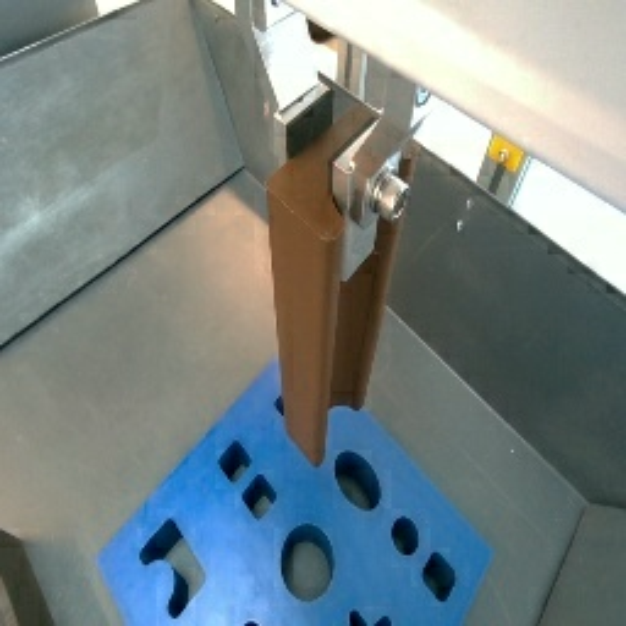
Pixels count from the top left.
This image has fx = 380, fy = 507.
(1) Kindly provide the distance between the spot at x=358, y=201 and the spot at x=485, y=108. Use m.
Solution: 0.043
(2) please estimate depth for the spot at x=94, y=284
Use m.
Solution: 0.483
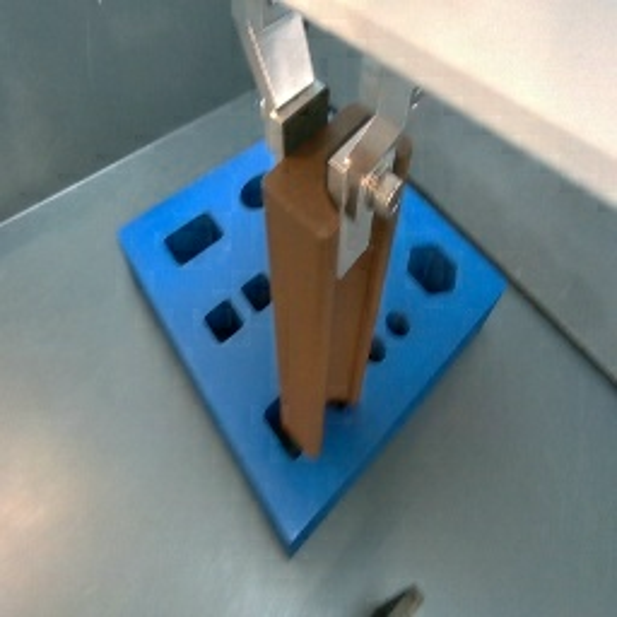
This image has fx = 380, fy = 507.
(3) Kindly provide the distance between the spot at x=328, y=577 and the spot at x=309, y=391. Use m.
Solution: 0.128
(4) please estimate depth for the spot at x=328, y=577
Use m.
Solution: 0.248
